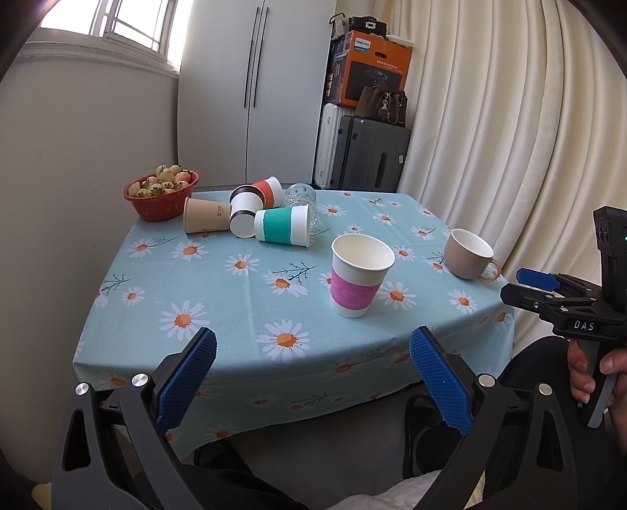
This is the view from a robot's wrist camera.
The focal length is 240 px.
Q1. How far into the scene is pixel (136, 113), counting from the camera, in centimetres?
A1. 71.4

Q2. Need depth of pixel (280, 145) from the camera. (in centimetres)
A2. 158.7

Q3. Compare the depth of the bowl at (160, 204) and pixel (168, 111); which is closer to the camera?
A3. bowl at (160, 204)

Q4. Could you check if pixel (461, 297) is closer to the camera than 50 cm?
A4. yes

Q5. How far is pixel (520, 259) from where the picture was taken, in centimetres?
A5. 72.0

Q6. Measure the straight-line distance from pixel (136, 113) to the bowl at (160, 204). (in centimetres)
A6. 80.3

